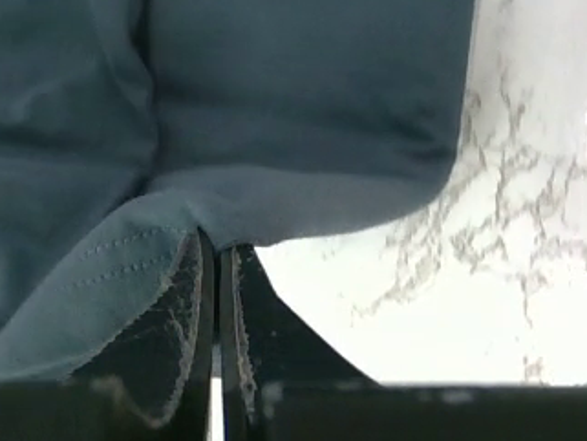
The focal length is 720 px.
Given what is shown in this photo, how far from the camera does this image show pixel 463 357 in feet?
1.010

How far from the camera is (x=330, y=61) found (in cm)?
27.9

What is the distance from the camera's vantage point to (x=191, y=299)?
107 millimetres

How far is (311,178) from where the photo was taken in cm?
27.4

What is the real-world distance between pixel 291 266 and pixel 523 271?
9.5 cm

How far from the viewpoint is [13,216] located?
245 millimetres

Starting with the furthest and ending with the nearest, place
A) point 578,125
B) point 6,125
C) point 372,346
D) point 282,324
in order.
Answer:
1. point 372,346
2. point 6,125
3. point 578,125
4. point 282,324

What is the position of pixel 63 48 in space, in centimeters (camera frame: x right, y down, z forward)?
(-10.2, -7.6, 30.4)

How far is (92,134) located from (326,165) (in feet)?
0.333

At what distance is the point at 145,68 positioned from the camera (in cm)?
29.7

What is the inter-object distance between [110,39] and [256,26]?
62mm

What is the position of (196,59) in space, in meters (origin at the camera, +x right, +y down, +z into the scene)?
(-0.041, -0.068, 0.294)

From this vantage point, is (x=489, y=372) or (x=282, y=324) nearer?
(x=282, y=324)

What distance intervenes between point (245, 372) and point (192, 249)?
0.179 feet

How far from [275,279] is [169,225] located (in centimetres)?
15.9

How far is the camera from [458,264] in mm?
296

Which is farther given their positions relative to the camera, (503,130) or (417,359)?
(417,359)

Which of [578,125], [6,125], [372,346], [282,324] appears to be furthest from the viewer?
[372,346]

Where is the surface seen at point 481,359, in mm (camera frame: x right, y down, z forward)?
(76, 56, 306)

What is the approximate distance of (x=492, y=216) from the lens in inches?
11.27

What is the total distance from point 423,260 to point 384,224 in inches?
0.84

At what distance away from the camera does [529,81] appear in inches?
10.50

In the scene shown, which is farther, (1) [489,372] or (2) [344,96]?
(1) [489,372]
